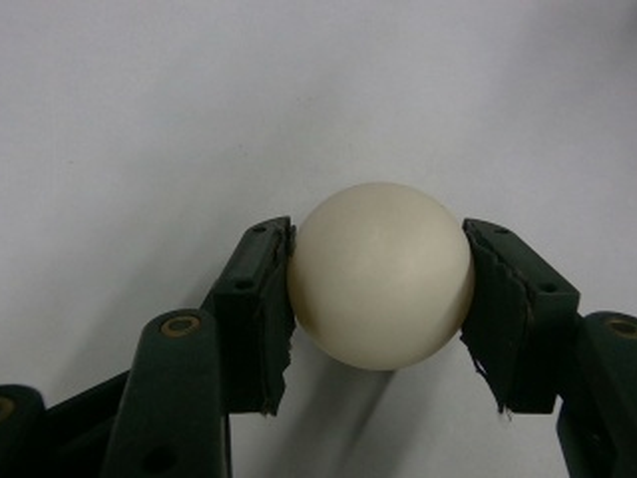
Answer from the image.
The spot at column 345, row 126 sits 14.5 centimeters from the camera.
In the depth comparison of the spot at column 206, row 220 and the spot at column 243, row 387, the closer one is the spot at column 243, row 387.
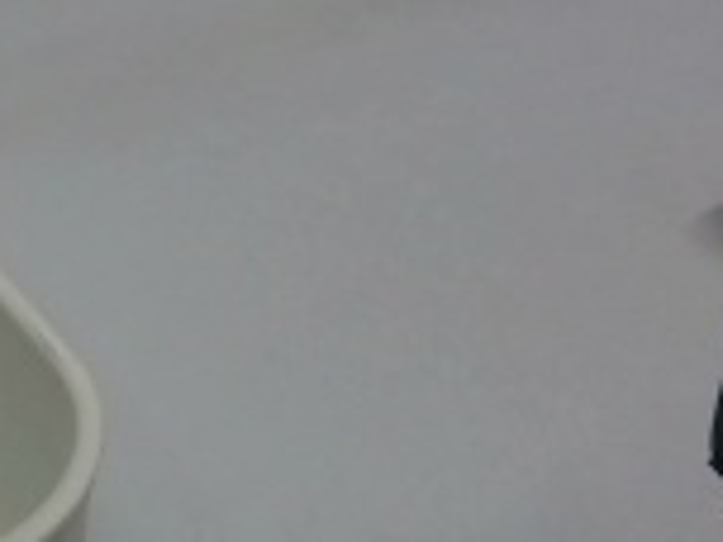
The spot at column 478, row 111 sits 37.8 centimeters from the camera.
In the depth comparison of the spot at column 439, row 54 and the spot at column 183, row 420, the closer one is the spot at column 183, row 420.
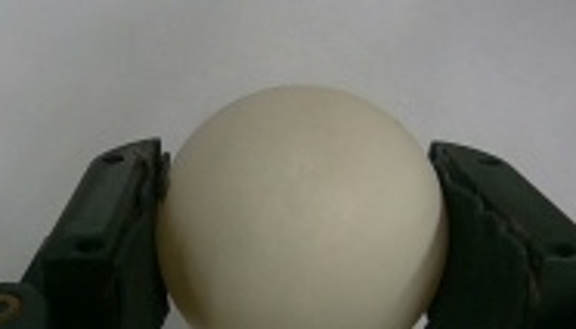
The spot at column 348, row 315 sits 7.3 centimeters from the camera.
In the depth comparison of the spot at column 32, row 159 and the spot at column 348, row 138, the closer one is the spot at column 348, row 138.
